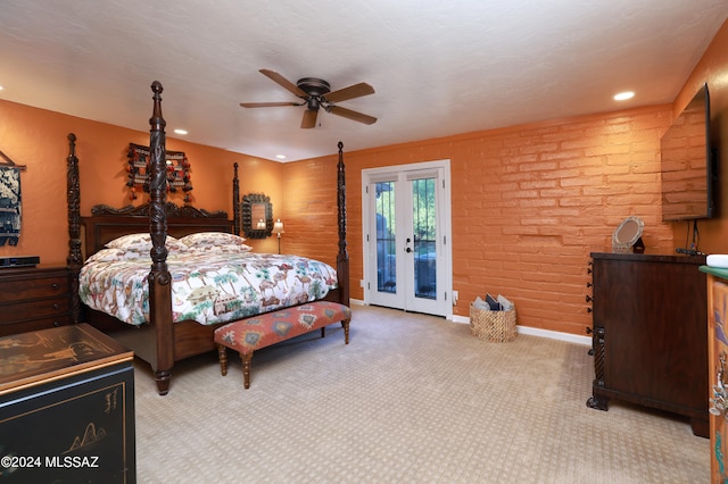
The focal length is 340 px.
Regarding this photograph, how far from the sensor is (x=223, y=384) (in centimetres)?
260

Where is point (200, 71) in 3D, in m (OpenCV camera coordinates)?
(-1.22, -1.28, 2.50)

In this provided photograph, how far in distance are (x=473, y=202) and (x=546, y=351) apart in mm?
1819

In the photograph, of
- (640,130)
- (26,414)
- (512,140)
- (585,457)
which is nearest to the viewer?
(26,414)

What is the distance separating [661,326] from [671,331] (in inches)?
2.0

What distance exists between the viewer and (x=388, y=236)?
16.0 feet

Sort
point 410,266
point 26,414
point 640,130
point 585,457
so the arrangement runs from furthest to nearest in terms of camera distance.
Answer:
point 410,266 → point 640,130 → point 585,457 → point 26,414

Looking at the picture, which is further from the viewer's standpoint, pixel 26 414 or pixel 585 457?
pixel 585 457

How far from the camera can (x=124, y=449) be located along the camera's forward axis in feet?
3.84

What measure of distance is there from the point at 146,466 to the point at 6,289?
92.5 inches

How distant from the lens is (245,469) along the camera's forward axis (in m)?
1.67

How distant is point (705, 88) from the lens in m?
1.92

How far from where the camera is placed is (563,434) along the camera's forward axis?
193cm

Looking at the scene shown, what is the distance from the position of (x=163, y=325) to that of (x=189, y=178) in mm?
2785

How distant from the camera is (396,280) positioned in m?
4.84

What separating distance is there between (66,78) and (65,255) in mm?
1891

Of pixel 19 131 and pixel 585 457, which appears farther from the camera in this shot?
pixel 19 131

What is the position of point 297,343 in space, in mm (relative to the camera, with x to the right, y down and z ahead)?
(-693, 1060, 3490)

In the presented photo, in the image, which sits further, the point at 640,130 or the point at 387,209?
the point at 387,209

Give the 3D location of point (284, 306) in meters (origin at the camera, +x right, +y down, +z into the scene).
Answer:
(-0.77, 0.62, 3.25)

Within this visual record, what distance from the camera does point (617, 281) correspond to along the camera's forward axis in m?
2.14

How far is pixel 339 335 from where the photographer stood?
3.74 m

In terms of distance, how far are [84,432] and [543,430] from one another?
2.21m
